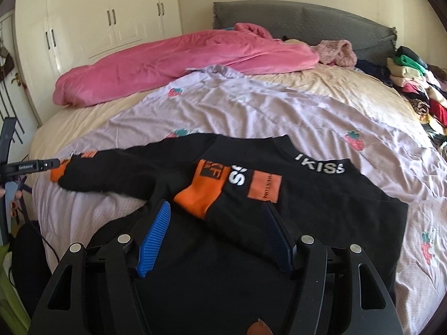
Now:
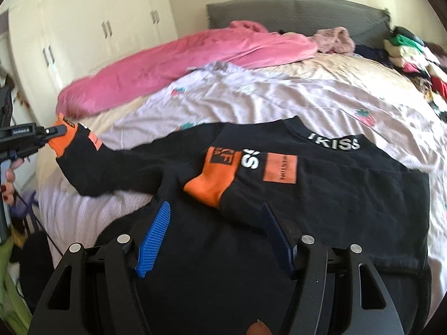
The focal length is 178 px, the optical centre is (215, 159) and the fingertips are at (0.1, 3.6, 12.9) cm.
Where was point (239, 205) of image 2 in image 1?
[222, 219]
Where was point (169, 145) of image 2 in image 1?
[162, 152]
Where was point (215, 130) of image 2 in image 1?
[207, 142]
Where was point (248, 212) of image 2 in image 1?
[230, 226]
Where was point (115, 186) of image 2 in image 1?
[109, 188]
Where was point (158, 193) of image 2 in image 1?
[151, 199]
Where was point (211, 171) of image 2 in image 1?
[199, 184]
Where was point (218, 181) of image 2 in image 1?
[205, 194]
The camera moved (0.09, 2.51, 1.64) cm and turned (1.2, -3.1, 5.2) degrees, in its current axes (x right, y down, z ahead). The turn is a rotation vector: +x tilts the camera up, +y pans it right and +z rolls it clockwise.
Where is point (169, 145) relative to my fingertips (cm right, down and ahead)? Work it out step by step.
In image 1: (162, 152)
Lens distortion: small
Corrected for the turn = (162, 152) rotated by (-1.2, 3.1, -5.2) degrees = (172, 160)
Disparity in y = 160 - 145 = 15 px
Pixels from centre = 160 - 159 = 1 px
Depth = (focal length × move down - pixels from centre × move ahead) / disparity = (178 × 2.51 - 1 × 1.64) / 15 = (446.78 - 1.64) / 15 = 445.14 / 15 = 29.7 cm
Right of the camera ≈ -7.9 cm
Down from the camera ≈ -2.3 cm
From the fingertips = (right, down, depth) - fingertips = (-7.9, -2.3, 29.7) - (0.1, 3.6, 12.9) = (-8.0, -5.9, 16.8) cm
Between the fingers? no
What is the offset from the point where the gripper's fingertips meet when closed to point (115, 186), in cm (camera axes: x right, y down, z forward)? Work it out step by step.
In image 1: (109, 188)
Lens distortion: too large to triangulate
Depth ≈ 23.9 cm
Right of the camera ≈ -15.3 cm
Down from the camera ≈ 4.2 cm
From the fingertips = (right, down, depth) - fingertips = (-15.3, 4.2, 23.9) - (0.1, 3.6, 12.9) = (-15.4, 0.6, 11.0) cm
Between the fingers? no
